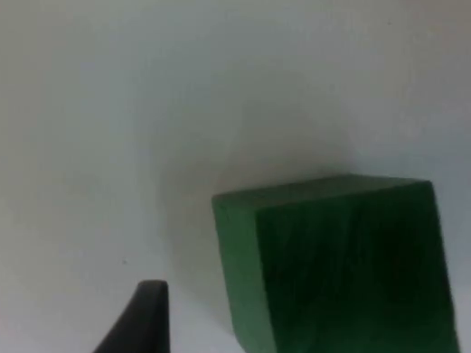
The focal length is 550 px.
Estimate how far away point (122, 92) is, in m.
0.181
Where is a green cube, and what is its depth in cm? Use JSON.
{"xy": [340, 274], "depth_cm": 14.0}
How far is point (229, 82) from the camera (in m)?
0.187
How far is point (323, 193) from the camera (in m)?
0.149
